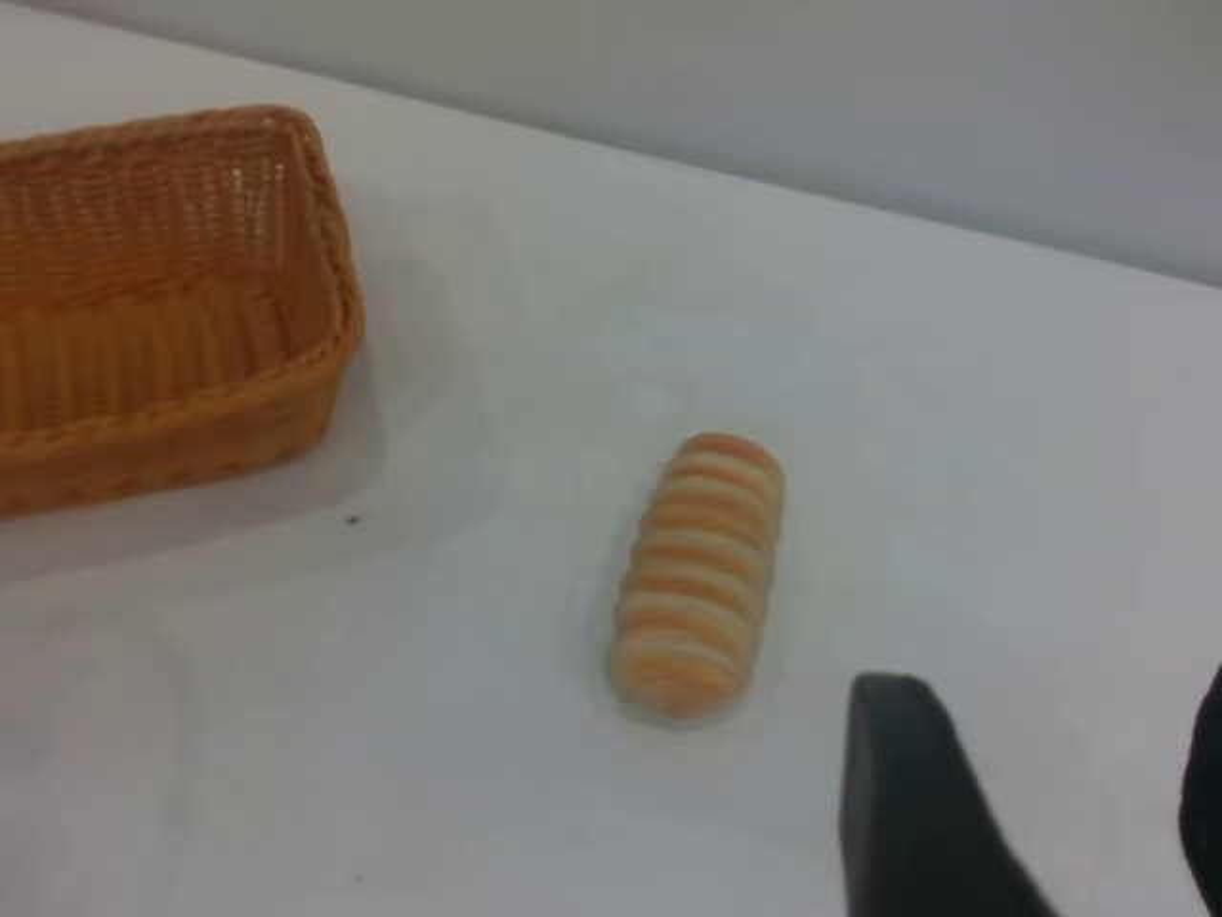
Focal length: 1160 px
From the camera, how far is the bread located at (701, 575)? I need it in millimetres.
505 millimetres or so.
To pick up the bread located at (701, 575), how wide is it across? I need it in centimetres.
The bread located at (701, 575): about 6 centimetres.
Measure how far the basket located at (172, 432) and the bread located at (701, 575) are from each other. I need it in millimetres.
Best guess: 235 millimetres.
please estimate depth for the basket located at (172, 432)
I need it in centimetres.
I'd estimate 50 centimetres.
